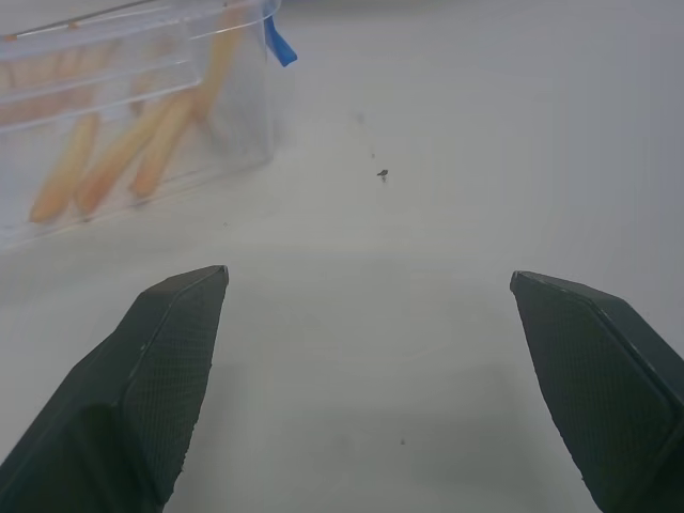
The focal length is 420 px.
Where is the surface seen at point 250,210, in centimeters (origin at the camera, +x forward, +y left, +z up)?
(15.6, 3.4, 1.8)

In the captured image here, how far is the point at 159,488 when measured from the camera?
0.214 feet

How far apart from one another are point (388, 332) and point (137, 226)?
102 millimetres

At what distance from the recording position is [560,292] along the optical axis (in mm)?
81

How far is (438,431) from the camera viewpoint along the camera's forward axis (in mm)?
101

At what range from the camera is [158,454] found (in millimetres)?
66

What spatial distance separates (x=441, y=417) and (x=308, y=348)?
0.038m

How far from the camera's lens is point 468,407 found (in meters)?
0.102

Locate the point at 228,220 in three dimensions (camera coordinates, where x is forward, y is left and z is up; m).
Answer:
(0.153, 0.041, 0.014)

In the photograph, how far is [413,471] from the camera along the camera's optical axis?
97 mm

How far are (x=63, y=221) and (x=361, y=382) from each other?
0.126 m

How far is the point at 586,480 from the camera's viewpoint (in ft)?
0.233

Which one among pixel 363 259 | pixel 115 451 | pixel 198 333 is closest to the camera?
pixel 115 451

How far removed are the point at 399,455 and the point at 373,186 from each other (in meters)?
0.094

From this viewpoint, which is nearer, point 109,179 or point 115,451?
point 115,451

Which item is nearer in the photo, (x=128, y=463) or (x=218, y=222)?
(x=128, y=463)

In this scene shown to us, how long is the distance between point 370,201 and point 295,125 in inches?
2.26

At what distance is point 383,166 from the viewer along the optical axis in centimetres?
16.5

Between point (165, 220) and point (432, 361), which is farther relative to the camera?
point (165, 220)

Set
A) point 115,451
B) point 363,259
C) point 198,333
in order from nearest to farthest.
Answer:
1. point 115,451
2. point 198,333
3. point 363,259

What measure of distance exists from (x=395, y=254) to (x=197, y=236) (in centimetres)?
7.0

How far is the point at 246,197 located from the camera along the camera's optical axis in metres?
0.161

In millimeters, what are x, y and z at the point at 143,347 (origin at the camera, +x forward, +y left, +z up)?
(64, 30, -14)
